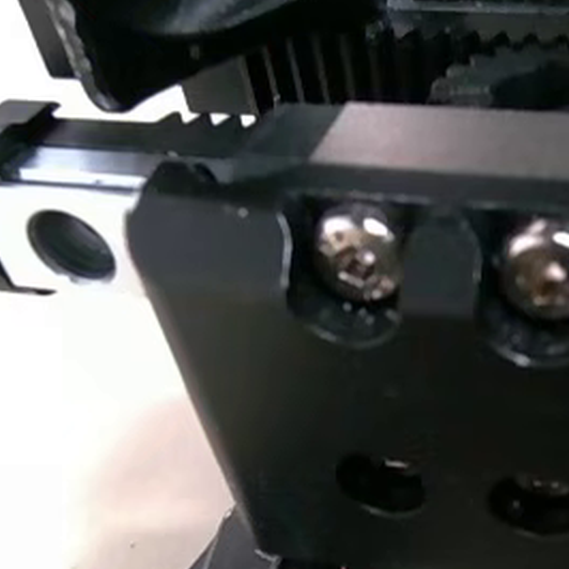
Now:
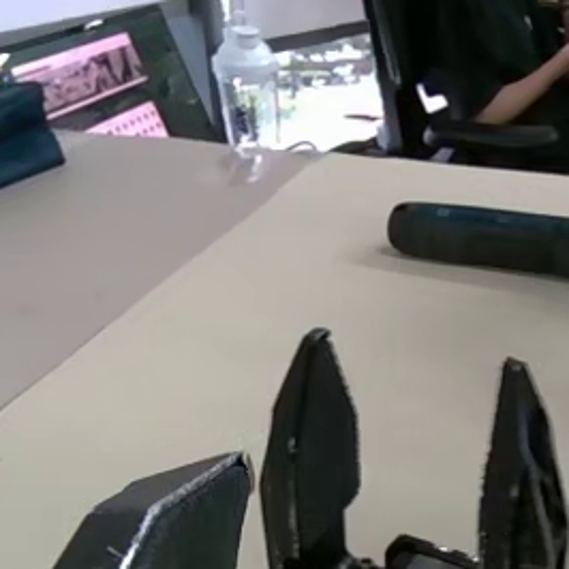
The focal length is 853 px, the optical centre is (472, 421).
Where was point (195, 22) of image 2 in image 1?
out of view
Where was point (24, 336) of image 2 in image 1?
out of view
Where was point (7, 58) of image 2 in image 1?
out of view
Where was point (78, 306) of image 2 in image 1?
out of view
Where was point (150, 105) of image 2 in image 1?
out of view
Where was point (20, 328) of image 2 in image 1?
out of view
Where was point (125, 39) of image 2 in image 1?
out of view
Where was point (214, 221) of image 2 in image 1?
out of view
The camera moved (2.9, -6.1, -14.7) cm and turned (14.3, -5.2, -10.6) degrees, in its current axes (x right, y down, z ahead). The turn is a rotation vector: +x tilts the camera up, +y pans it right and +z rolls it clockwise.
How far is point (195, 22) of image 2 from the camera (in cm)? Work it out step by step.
Match in image 1: out of view, so can't triangulate
Estimated depth ≈ 118.6 cm
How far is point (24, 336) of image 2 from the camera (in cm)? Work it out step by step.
Match in image 1: out of view, so can't triangulate
Estimated depth ≈ 45.2 cm
